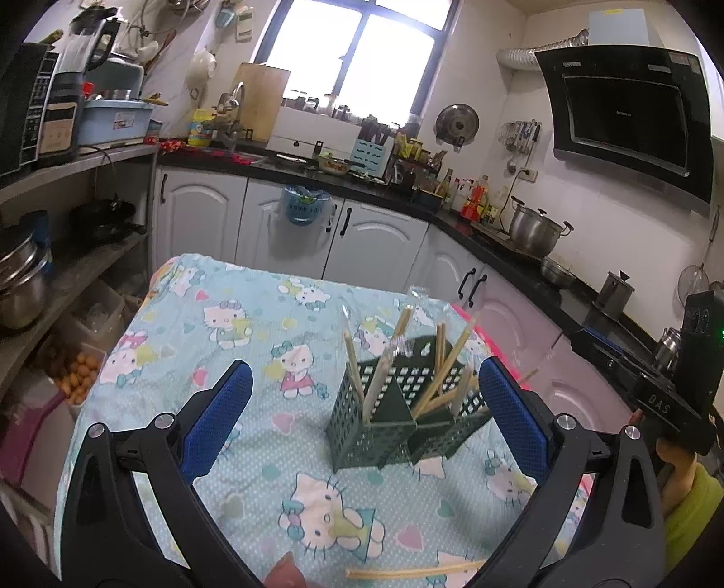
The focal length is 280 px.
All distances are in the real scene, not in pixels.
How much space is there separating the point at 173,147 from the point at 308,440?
114.7 centimetres

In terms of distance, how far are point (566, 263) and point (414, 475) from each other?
4.056 ft

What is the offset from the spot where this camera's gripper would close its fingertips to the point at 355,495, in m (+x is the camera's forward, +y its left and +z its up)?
(0.120, 0.006, -0.198)

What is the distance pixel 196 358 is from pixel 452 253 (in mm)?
973

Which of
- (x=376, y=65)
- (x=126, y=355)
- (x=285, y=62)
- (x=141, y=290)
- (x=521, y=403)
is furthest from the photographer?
(x=376, y=65)

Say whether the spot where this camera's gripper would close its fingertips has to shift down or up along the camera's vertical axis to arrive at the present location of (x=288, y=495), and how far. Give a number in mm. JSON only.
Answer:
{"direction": "down", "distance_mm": 184}

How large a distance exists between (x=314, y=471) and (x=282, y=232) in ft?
3.317

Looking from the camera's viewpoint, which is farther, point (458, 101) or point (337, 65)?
point (458, 101)

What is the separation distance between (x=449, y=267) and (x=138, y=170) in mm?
1369

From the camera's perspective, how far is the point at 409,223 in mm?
1224

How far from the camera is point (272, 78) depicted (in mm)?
1185

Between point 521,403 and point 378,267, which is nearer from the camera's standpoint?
point 521,403

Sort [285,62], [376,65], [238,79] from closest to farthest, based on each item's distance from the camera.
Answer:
[238,79] < [285,62] < [376,65]

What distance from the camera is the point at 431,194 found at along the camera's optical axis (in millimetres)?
1406

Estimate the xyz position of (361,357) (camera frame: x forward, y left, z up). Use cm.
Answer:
(47.3, 0.0, -11.9)

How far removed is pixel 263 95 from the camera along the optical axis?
1.218 metres

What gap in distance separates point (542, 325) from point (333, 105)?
157.7 cm

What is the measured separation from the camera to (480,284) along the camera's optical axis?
89.0cm

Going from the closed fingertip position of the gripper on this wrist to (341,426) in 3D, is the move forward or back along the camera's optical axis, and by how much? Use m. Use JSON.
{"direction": "forward", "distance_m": 0.144}

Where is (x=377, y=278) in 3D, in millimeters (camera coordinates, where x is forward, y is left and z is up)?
(1333, -76, 49)

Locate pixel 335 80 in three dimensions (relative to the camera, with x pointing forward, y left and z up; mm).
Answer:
(1372, 164, 1289)

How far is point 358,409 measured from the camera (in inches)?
9.27

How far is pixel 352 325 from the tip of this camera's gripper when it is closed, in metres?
0.420

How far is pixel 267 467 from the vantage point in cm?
25.0

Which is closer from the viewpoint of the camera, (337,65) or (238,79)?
(238,79)

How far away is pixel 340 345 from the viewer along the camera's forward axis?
1.601 feet

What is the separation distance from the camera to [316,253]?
1.209 metres
